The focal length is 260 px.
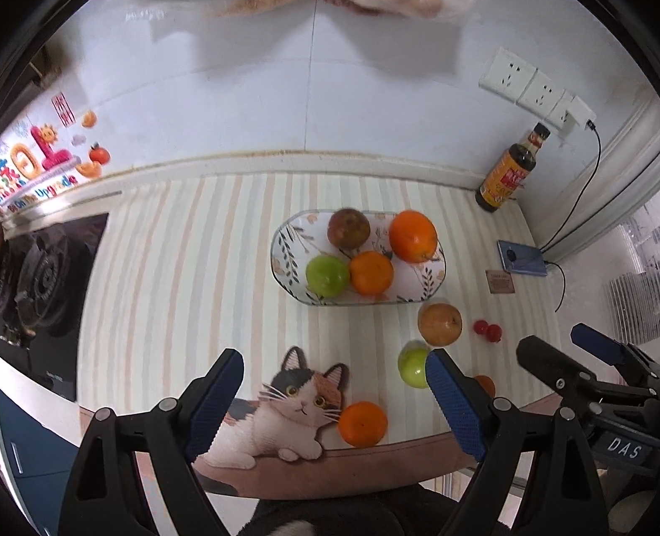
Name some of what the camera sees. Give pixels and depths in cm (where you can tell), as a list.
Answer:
- sauce bottle [508, 175]: 39.8 cm
- reddish apple [349, 229]: 36.1 cm
- green apple [328, 275]: 33.4 cm
- gas hob [42, 270]
- phone [522, 258]: 45.1 cm
- patterned oval plate [284, 250]: 38.7 cm

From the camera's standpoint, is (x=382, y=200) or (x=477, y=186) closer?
(x=382, y=200)

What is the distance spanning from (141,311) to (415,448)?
47.8cm

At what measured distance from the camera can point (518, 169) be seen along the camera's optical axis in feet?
1.22

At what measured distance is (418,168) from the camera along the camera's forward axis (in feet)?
1.55

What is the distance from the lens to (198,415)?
0.07 m

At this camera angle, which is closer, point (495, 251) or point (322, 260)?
point (322, 260)

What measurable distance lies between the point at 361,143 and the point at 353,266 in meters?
0.24

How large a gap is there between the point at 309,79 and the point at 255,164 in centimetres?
19.7

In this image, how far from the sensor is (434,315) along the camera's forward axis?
0.33 m

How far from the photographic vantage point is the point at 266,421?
0.30 m

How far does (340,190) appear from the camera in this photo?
1.534 ft

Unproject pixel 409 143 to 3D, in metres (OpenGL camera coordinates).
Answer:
(0.147, 0.235, -0.426)

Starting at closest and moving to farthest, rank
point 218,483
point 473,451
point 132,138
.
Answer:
point 473,451, point 218,483, point 132,138

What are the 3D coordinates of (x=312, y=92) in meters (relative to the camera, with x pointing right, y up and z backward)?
(-0.028, 0.270, -0.328)

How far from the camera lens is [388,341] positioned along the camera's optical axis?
1.182 feet

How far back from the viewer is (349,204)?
456 mm

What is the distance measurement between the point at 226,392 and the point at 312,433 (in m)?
0.27
